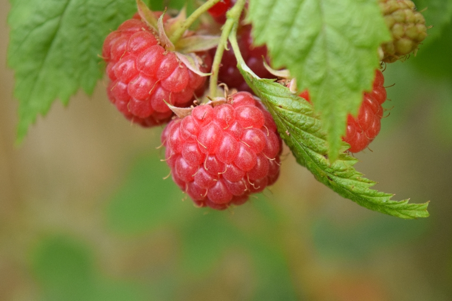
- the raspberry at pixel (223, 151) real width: 18 mm
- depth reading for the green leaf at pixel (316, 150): 98 mm
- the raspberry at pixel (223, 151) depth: 101 mm
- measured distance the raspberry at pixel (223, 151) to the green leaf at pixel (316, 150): 15 mm
